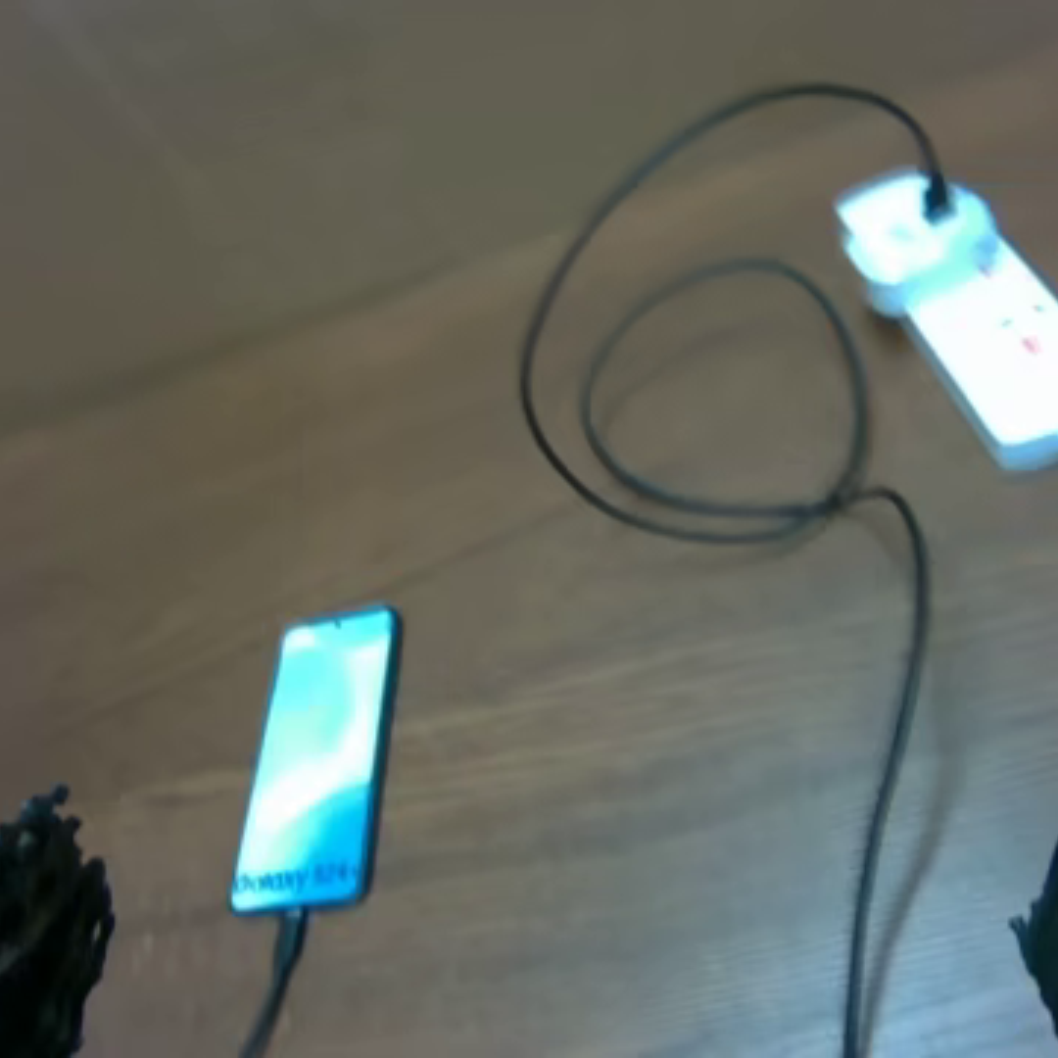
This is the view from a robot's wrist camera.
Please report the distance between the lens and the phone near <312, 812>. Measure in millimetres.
Its depth is about 469 millimetres.
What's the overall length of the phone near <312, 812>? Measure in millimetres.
Approximately 156 millimetres.
